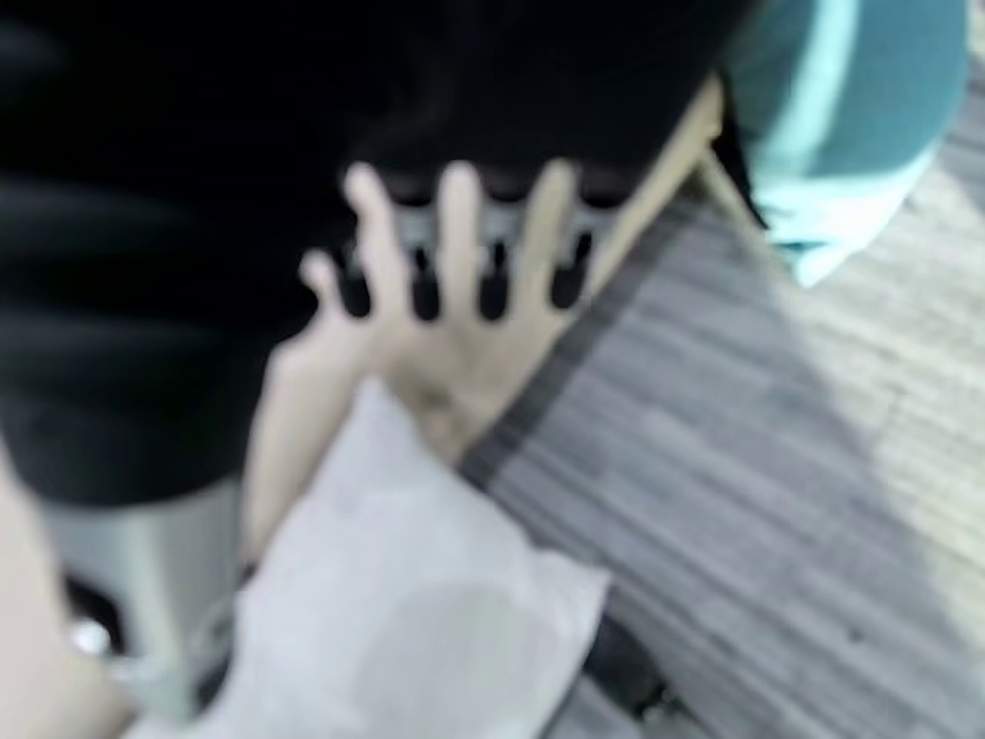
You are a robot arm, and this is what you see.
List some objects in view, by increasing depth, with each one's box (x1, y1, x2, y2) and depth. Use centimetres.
1. white cloth: [125, 380, 608, 739]; 36.2 cm
2. teal cushion: [725, 0, 968, 285]; 51.4 cm
3. black object: [583, 614, 668, 719]; 54.8 cm

